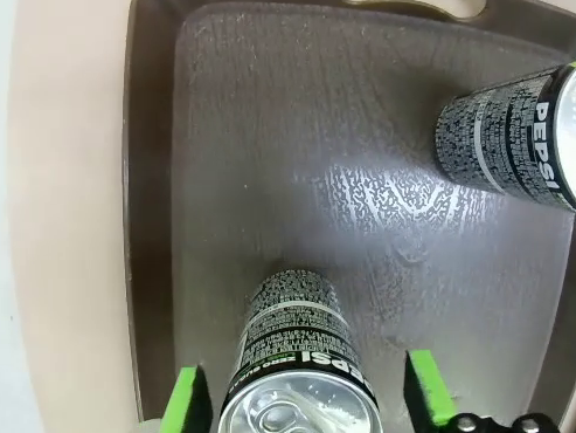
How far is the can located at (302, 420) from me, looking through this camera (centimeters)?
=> 11.8
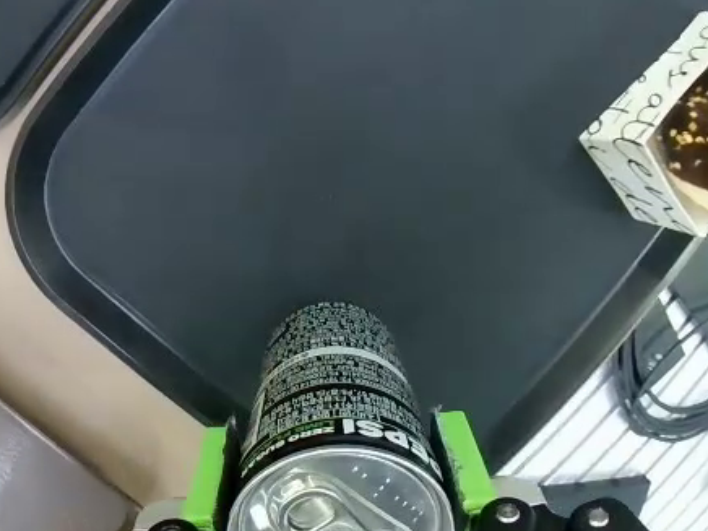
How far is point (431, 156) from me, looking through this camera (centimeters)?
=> 24.8
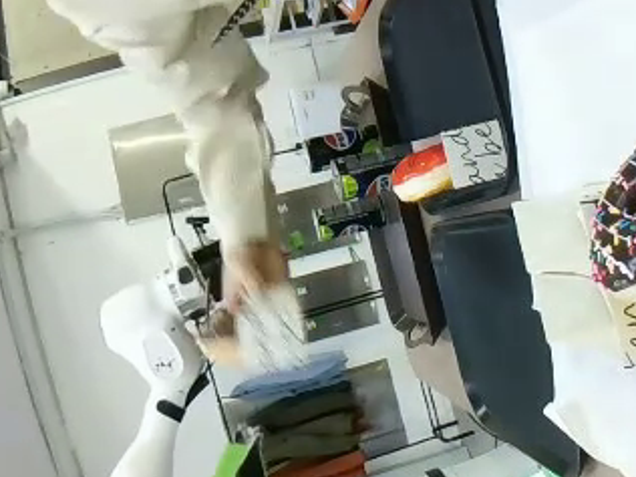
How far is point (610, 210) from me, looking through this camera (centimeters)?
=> 33.1
